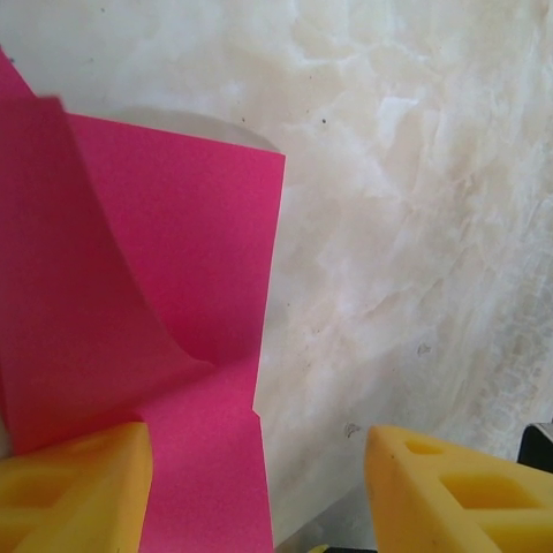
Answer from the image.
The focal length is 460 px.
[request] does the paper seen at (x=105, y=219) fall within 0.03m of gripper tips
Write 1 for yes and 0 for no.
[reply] 0
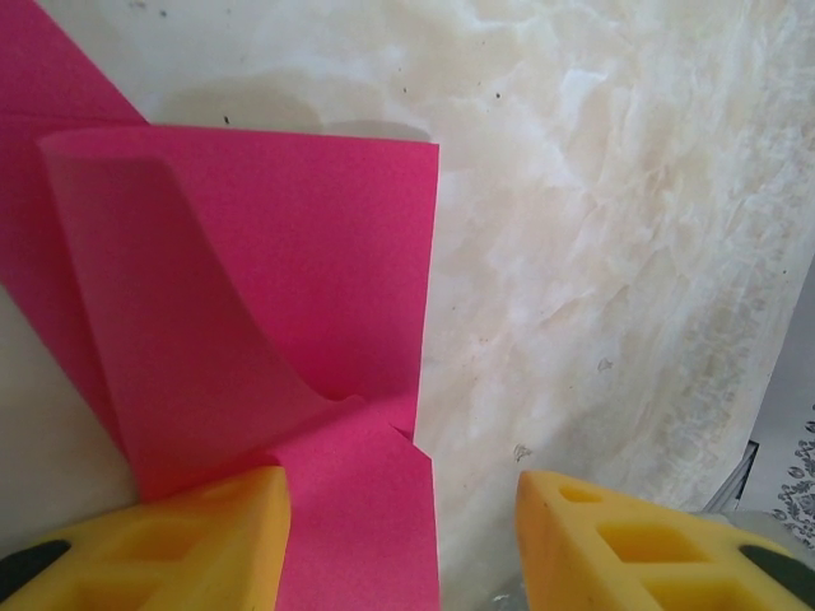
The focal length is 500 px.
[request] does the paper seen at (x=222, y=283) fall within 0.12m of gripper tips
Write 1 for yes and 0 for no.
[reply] 1
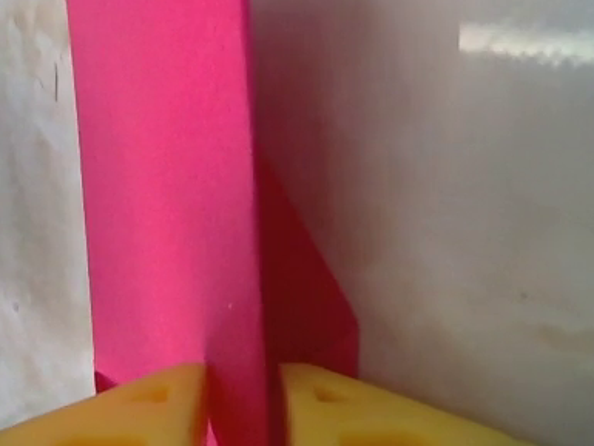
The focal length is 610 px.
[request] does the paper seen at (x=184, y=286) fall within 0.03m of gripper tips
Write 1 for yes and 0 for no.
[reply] 1
